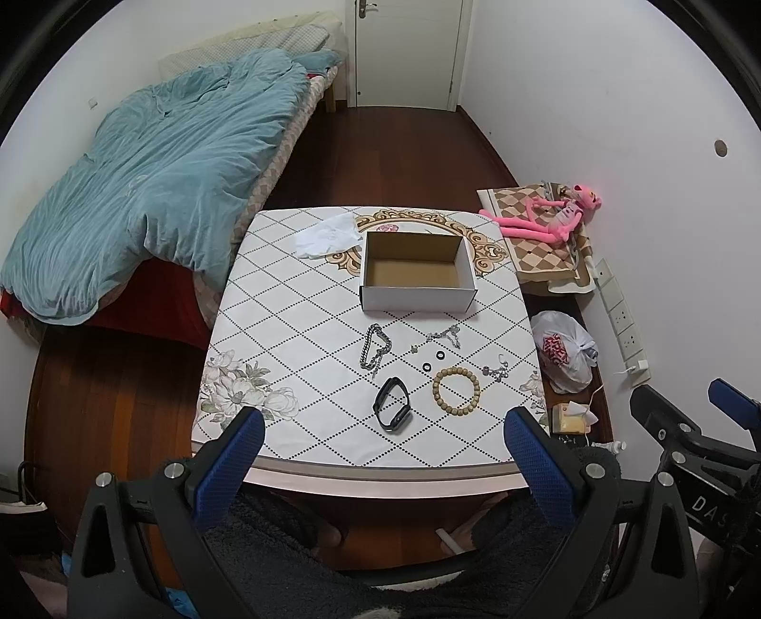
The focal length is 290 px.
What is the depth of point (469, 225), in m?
0.606
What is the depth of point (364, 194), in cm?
132.3
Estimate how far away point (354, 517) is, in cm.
67.5
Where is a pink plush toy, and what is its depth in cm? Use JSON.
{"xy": [582, 198], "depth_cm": 76.3}
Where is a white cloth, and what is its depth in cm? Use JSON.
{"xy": [334, 235], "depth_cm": 56.3}
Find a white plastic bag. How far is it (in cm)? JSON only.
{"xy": [566, 349], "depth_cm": 75.0}
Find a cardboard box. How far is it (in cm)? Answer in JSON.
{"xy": [410, 272], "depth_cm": 52.9}
